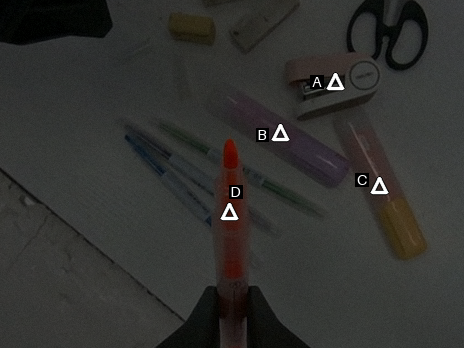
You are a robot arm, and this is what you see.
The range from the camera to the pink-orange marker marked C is 0.32 m.
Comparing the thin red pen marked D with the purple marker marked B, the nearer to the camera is the thin red pen.
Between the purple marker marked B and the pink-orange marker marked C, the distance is 0.08 m.
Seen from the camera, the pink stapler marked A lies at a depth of 0.31 m.
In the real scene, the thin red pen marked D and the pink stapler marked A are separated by 0.24 m, point to point.
